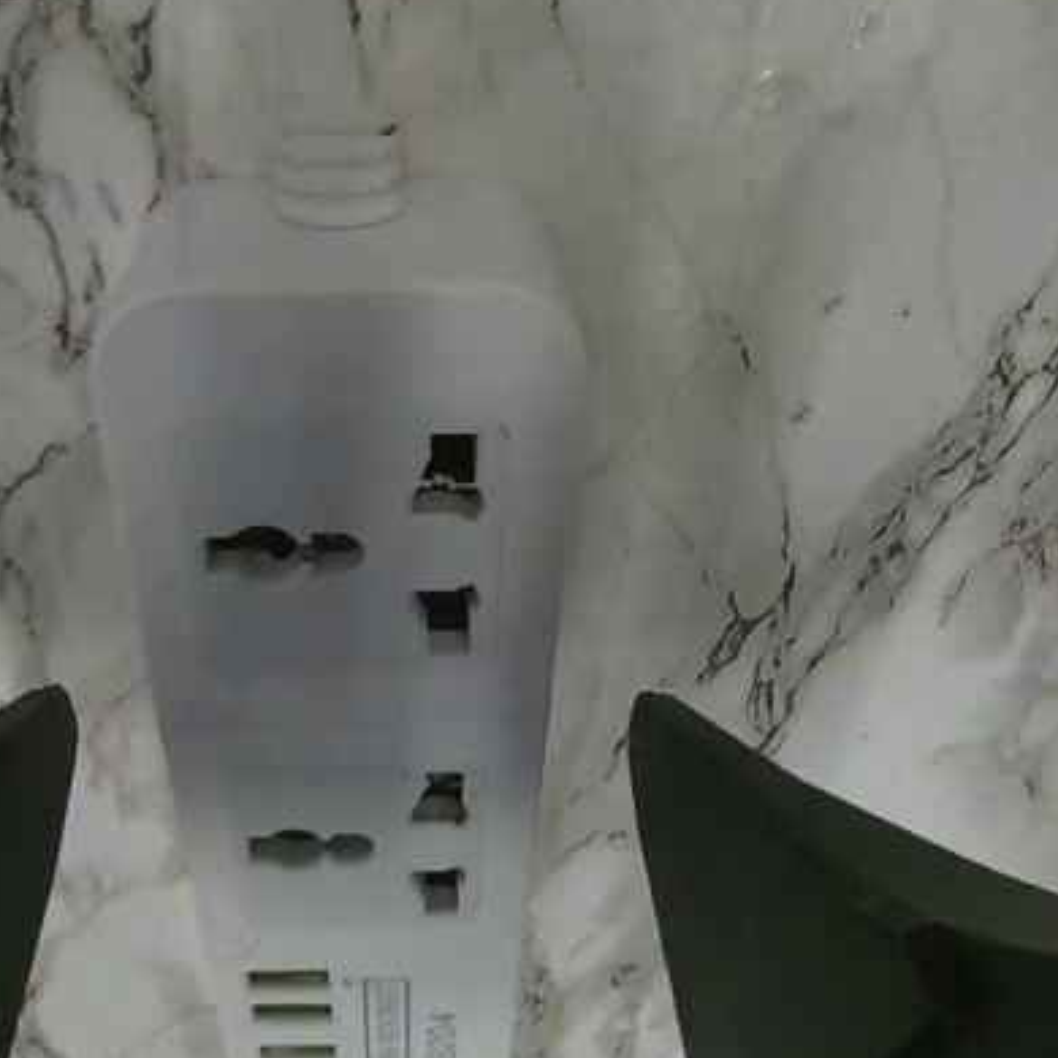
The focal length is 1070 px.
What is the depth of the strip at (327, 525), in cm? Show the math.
True size ≈ 4.8 cm
Edges: (115, 502), (563, 551)
Apparent size = √((563 − 115)² + (551 − 502)²) = 451 px
Depth = focal length × true size / apparent size = 1070 × 4.8 / 451 = 11.4 cm
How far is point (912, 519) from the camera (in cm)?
15.1
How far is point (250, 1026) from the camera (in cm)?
17.4
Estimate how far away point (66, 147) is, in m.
0.120
